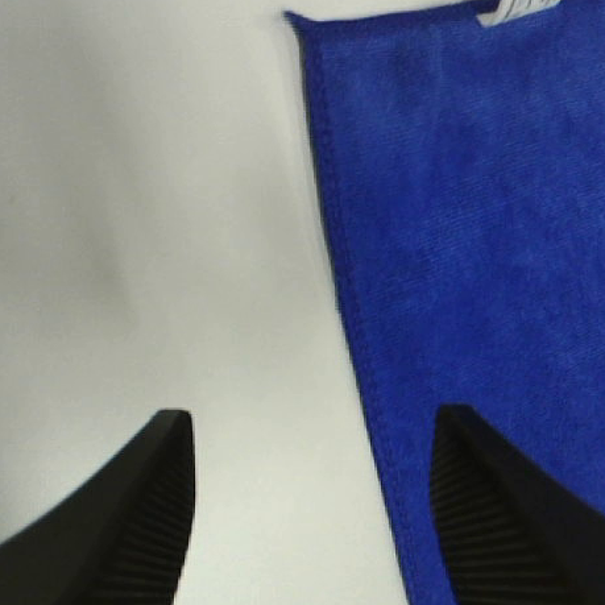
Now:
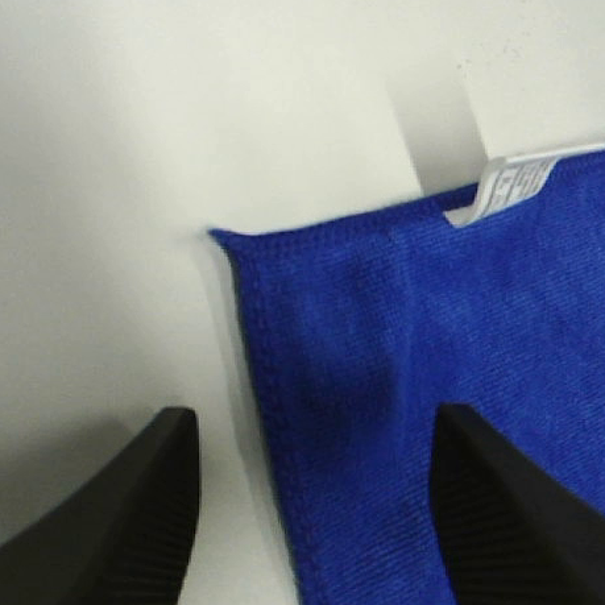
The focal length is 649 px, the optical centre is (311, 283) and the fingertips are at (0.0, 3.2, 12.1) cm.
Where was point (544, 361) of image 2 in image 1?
[550, 154]
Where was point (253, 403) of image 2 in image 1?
[312, 155]
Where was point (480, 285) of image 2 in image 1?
[502, 83]
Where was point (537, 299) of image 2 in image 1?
[550, 101]
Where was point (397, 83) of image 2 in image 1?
out of view
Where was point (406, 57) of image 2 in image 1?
out of view
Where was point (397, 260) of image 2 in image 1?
[433, 51]
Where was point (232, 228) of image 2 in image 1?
[302, 13]
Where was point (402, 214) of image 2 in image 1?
[441, 13]
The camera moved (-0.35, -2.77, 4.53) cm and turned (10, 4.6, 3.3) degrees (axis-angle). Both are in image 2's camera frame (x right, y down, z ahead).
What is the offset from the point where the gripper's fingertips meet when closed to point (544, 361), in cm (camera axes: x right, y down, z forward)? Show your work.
Same point in image 1: (550, 154)
Lens distortion: small
Without the rotation = (550, 154) rotated by (-10, -4.6, -3.3) degrees = (484, 259)
Parallax in y = 259 - 361 = -102 px
Pixels from centre = 259 - 283 = -24 px
Depth = (focal length · move down - pixels from centre · move ahead) / parallax = (649 · (-2.77) - (-24) · 4.53) / (-102) = (-1797.73 - (-108.72)) / (-102) = -1689.01 / (-102) = 16.6 cm
Right of the camera = (x - centre x) · depth / focal length = (544 - 311) · 16.6 / 649 = 6.0 cm
Down from the camera = (y - centre y) · depth / focal length = (361 - 283) · 16.6 / 649 = 2.0 cm
Offset = (right, down, depth) - fingertips = (6.0, 2.0, 16.6) - (0.0, 3.2, 12.1) = (6.0, -1.2, 4.5) cm
Between the fingers? no
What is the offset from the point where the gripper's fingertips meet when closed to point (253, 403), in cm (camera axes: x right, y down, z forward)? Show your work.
Same point in image 1: (312, 155)
Lens distortion: small
Without the rotation = (312, 155) rotated by (-10, -4.6, -3.3) degrees = (256, 271)
Parallax in y = 271 - 403 = -132 px
Pixels from centre = 271 - 283 = -12 px
Depth = (focal length · move down - pixels from centre · move ahead) / parallax = (649 · (-2.77) - (-12) · 4.53) / (-132) = (-1797.73 - (-54.36)) / (-132) = -1743.37 / (-132) = 13.2 cm
Right of the camera = (x - centre x) · depth / focal length = (253 - 311) · 13.2 / 649 = -1.2 cm
Down from the camera = (y - centre y) · depth / focal length = (403 - 283) · 13.2 / 649 = 2.4 cm
Offset = (right, down, depth) - fingertips = (-1.2, 2.4, 13.2) - (0.0, 3.2, 12.1) = (-1.2, -0.8, 1.1) cm
Between the fingers? maybe
